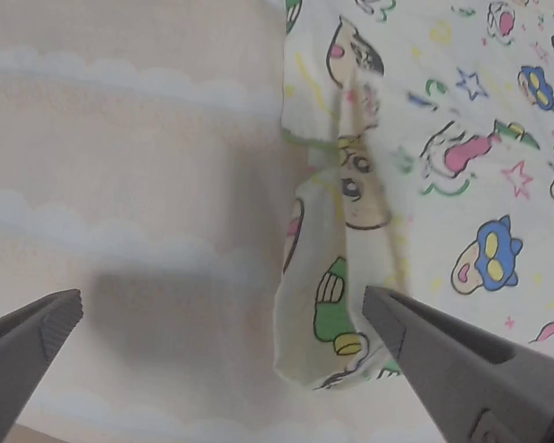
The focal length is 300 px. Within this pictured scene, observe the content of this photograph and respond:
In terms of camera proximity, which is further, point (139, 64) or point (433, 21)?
point (433, 21)

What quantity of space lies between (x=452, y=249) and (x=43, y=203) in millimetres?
193

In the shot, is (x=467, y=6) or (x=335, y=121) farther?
(x=467, y=6)

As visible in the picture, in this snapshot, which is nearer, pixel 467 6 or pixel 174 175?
pixel 174 175

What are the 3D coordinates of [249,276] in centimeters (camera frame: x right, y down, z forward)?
(-1.1, 2.3, 12.8)

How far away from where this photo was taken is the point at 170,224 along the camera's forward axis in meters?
0.122

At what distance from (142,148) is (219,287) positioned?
2.71 inches

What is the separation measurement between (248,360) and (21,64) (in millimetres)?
185

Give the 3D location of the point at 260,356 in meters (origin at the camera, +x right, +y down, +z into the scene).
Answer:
(-0.005, 0.057, 0.127)

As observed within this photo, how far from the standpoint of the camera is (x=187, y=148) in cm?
12.7

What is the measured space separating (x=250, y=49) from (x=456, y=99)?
0.407ft

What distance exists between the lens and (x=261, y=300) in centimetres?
12.7

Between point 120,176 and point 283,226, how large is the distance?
7.5 centimetres

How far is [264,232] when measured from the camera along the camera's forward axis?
13.1 centimetres

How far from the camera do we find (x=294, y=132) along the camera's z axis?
5.22 inches

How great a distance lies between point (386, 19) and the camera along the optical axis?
158mm

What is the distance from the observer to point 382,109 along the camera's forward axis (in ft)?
0.459

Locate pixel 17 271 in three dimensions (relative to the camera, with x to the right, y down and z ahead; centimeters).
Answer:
(-11.1, 2.9, 10.4)

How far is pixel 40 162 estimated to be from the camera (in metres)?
0.109

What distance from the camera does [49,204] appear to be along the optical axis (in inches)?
4.33

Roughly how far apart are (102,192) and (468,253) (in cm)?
17.7
